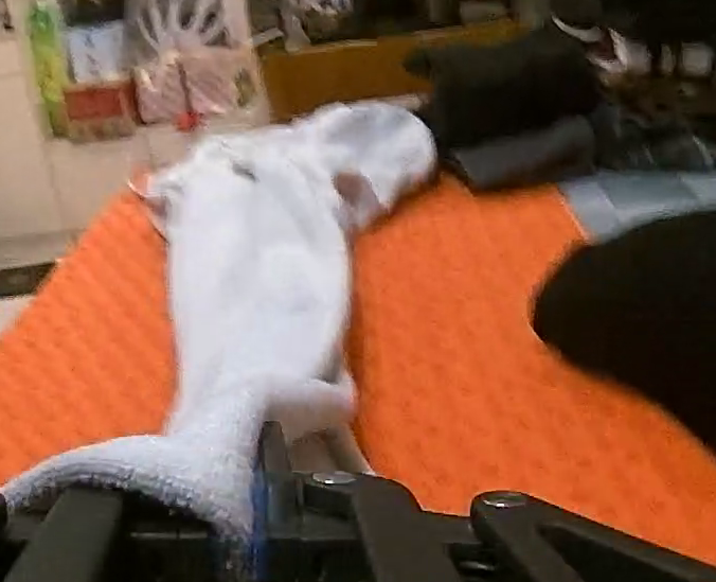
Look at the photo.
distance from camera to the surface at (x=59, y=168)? ~2.822 metres.
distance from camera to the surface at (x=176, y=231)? ~0.720 metres.
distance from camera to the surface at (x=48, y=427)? ~0.552 metres.
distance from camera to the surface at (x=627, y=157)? ~0.882 metres.
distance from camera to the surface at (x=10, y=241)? ~2.950 metres.
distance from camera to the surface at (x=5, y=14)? ~2.605 metres.
